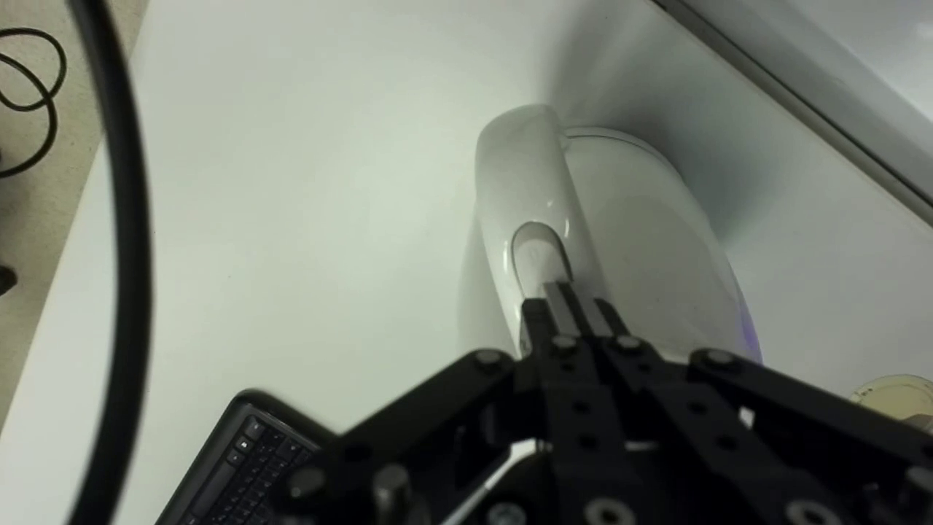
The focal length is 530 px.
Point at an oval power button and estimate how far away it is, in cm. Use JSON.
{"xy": [538, 252], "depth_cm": 18.3}
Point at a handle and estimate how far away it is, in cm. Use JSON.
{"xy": [517, 157], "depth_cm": 20.0}
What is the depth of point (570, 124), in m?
0.374
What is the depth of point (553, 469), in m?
0.085
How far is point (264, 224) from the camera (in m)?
0.445
